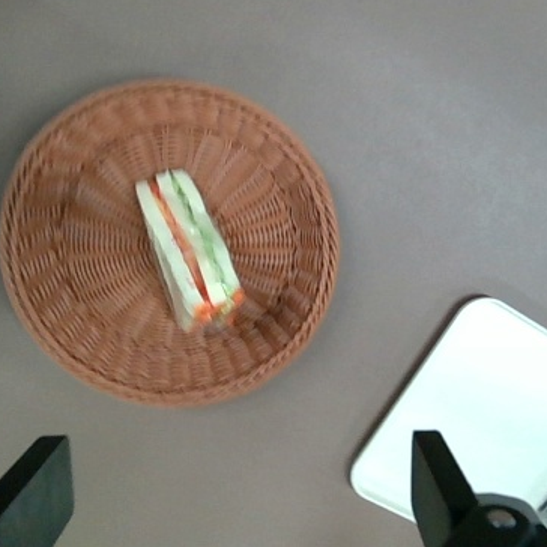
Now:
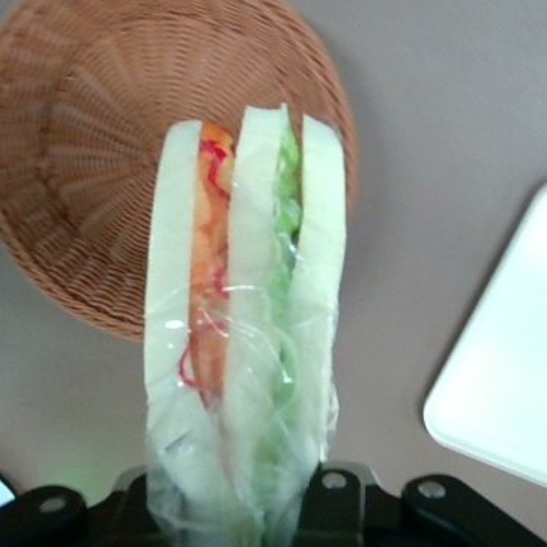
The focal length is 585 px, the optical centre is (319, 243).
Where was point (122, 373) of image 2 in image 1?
[89, 423]
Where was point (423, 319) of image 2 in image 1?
[361, 394]
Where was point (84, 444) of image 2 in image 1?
hidden
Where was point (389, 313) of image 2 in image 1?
[335, 387]
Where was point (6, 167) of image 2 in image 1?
[28, 236]
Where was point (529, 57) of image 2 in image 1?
[468, 205]
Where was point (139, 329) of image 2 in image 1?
[129, 390]
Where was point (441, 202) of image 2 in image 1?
[389, 303]
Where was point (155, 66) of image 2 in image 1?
[176, 167]
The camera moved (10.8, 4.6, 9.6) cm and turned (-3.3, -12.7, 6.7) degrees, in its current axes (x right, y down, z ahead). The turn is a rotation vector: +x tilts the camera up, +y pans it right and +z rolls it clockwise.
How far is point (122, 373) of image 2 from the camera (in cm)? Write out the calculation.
Match in image 1: (89, 423)
Lens distortion: small
With the camera's turn undone = (89, 423) rotated by (3.3, 12.7, -6.7) degrees = (250, 394)
Disparity in x = 250 - 122 = 128 px
Pixels from centre = 250 - 319 = -69 px
Depth = (focal length * move right - pixels from centre * move ahead) / disparity = (585 * 10.8 - (-69) * 9.6) / 128 = (6318 - (-662.4)) / 128 = 6980.4 / 128 = 54.5 cm
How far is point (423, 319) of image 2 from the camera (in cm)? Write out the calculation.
Match in image 1: (361, 394)
Lens distortion: small
With the camera's turn undone = (361, 394) rotated by (3.3, 12.7, -6.7) degrees = (510, 351)
Disparity in x = 510 - 423 = 87 px
Pixels from centre = 510 - 319 = 191 px
Depth = (focal length * move right - pixels from centre * move ahead) / disparity = (585 * 10.8 - 191 * 9.6) / 87 = (6318 - 1833.6) / 87 = 4484.4 / 87 = 51.5 cm
